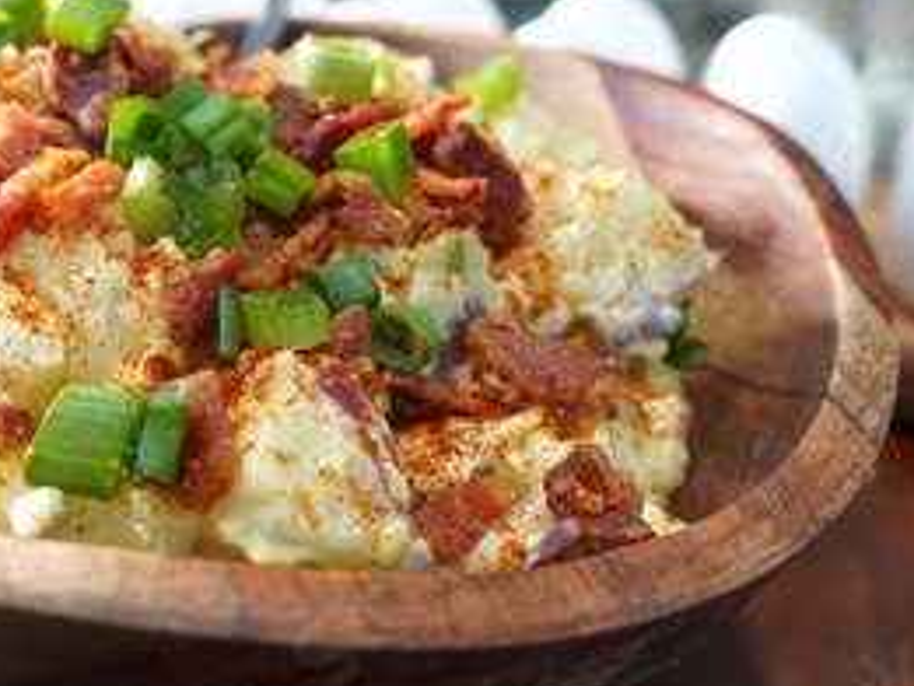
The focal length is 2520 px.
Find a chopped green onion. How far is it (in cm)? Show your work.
Position in the image: (85, 439)
Edges: (40, 484), (131, 393)
Size in the image = √((131 − 40)² + (484 − 393)²) = 129 px
Real size ≈ 1.9 cm
Depth = focal length × real size ÷ size in the image = 2520 × 1.9 ÷ 129 = 37.1 cm
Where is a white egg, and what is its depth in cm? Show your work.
Position in the image: (800, 92)
Edges: (737, 26), (870, 173)
Size in the image = √((870 − 737)² + (173 − 26)²) = 198 px
Real size ≈ 4.2 cm
Depth = focal length × real size ÷ size in the image = 2520 × 4.2 ÷ 198 = 53.5 cm
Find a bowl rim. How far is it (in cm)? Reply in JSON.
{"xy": [204, 582], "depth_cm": 32.0}
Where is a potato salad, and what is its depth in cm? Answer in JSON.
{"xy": [180, 302], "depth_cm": 38.9}
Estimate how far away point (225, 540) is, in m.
0.360
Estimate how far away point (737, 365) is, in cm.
43.8
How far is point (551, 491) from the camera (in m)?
0.378
